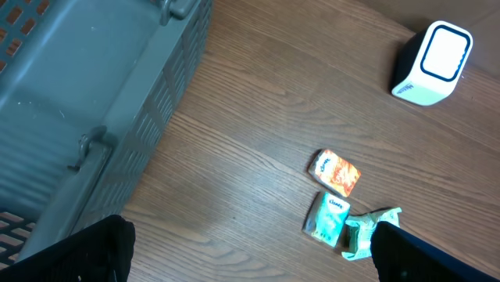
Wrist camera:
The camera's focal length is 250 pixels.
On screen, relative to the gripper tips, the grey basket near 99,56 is higher.
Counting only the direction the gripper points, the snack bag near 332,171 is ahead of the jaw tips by 28.7 cm.
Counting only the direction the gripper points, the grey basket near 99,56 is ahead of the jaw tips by 34.1 cm.
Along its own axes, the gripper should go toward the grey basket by 23.7 cm left and 1.9 cm up.
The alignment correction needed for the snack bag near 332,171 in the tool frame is 13.5 cm right and 15.7 cm down.
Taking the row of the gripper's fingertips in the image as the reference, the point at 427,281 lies below it.
